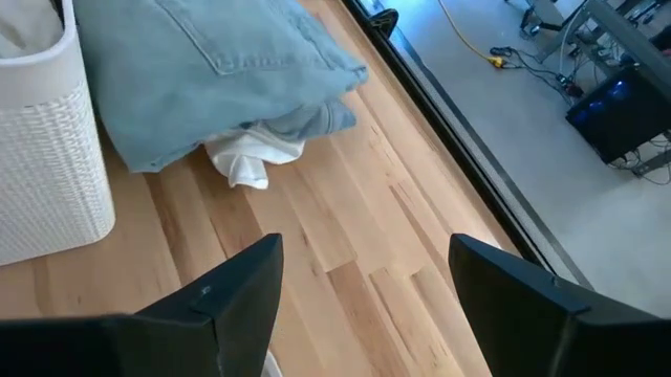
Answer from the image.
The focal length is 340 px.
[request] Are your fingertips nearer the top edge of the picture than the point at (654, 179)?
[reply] no
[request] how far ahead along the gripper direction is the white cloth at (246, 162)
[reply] 8.9 inches
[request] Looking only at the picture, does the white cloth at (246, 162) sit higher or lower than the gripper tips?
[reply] higher
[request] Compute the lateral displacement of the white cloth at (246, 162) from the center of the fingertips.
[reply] 4.1 inches to the left
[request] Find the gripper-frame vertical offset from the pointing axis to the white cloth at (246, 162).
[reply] 1.5 inches down
